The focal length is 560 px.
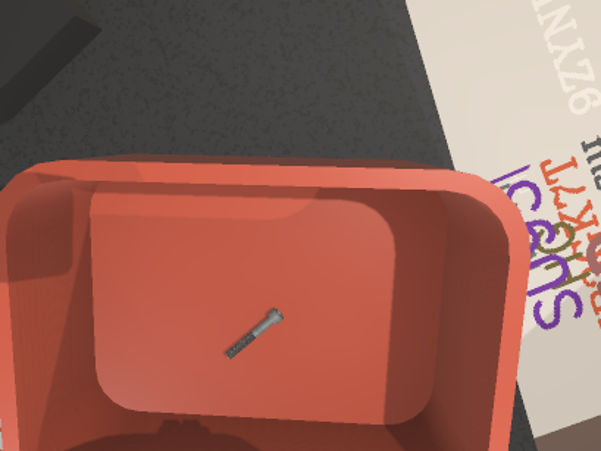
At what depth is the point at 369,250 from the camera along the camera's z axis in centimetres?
24.0

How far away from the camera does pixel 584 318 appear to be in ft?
0.81

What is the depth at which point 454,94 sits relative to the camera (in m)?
0.23

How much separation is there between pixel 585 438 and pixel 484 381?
0.352ft

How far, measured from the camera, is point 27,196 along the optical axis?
6.61 inches

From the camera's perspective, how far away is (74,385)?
223 mm

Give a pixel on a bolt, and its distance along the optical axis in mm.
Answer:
(256, 332), 240 mm

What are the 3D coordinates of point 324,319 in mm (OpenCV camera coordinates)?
(10, 41, 244)

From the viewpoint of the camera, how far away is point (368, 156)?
9.32 inches

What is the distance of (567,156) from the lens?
237 millimetres

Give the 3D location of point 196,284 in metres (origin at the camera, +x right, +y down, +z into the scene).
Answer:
(-0.046, 0.026, 0.242)

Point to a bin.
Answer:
(306,398)

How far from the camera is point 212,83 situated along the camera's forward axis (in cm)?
23.2
